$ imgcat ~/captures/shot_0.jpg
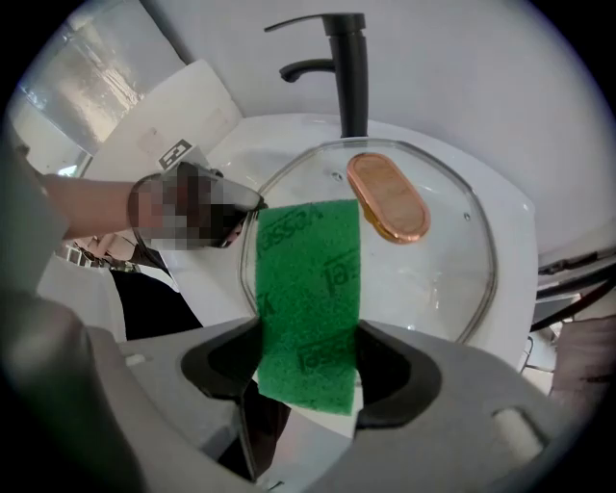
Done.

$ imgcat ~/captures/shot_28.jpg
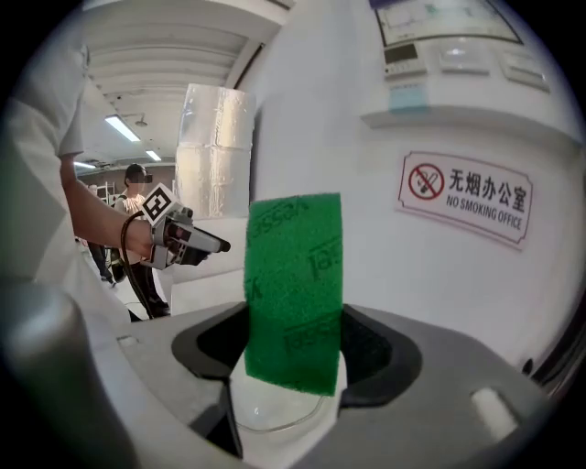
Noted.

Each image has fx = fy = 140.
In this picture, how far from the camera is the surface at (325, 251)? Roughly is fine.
10 cm

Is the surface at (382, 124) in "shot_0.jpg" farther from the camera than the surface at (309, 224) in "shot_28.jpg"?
yep

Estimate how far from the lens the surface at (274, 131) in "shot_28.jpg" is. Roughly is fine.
54 cm

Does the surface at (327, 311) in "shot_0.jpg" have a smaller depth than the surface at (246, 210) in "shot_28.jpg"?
yep

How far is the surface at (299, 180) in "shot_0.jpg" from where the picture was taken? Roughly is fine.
28 cm

